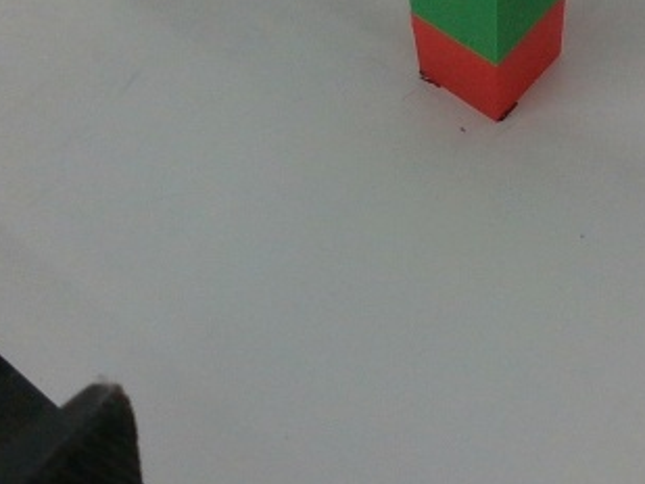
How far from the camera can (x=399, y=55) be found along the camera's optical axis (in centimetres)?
47.8

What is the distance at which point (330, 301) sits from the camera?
1.427ft

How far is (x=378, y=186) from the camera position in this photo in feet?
1.483

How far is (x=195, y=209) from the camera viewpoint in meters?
0.467

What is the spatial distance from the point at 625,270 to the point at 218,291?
186 mm

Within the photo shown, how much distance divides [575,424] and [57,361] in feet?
0.774

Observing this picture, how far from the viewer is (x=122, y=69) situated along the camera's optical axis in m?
0.508

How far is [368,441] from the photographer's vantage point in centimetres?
40.7

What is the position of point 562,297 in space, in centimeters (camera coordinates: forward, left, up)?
(41.4, -10.6, -2.4)

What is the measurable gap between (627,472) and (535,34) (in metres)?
0.192

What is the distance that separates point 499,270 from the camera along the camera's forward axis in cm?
42.4

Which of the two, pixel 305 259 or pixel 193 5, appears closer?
pixel 305 259

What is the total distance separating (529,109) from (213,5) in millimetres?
182

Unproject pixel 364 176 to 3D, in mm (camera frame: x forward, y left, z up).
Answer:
(456, -20, 32)

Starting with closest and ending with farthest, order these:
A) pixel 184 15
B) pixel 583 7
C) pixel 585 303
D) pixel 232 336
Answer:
pixel 585 303
pixel 232 336
pixel 583 7
pixel 184 15

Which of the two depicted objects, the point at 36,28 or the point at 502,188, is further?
the point at 36,28

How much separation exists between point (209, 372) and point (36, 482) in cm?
34.4

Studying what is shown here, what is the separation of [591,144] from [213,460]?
0.224m

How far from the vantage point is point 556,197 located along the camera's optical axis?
0.432 m

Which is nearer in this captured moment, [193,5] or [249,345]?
[249,345]

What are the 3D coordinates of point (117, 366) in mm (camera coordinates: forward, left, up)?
(443, 94, -57)

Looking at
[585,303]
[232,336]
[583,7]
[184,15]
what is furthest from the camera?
[184,15]

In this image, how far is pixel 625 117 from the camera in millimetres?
441
